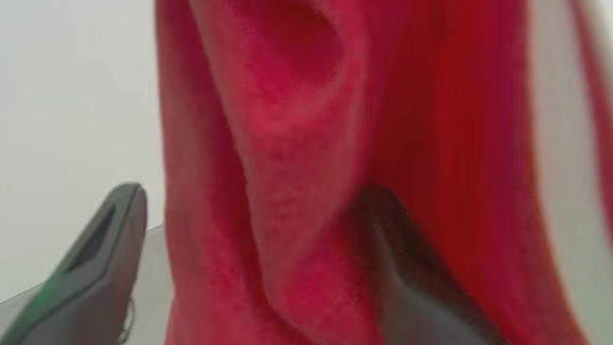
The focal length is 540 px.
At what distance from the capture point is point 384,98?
0.292ft

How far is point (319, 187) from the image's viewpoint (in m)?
0.089

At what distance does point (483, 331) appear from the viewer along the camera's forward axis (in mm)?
80

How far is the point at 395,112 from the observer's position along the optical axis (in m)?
0.091

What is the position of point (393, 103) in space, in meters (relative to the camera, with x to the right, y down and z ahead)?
(0.014, -0.011, 0.090)

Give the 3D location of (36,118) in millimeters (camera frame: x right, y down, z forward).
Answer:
(-295, -58, 548)

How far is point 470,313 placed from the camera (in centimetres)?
8.3

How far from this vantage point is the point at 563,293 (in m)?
0.089

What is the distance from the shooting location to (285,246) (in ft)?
0.302

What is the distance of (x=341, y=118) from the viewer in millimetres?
85

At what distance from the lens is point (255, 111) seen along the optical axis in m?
0.083

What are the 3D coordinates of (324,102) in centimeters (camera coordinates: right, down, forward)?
(0.2, -1.1, 8.4)
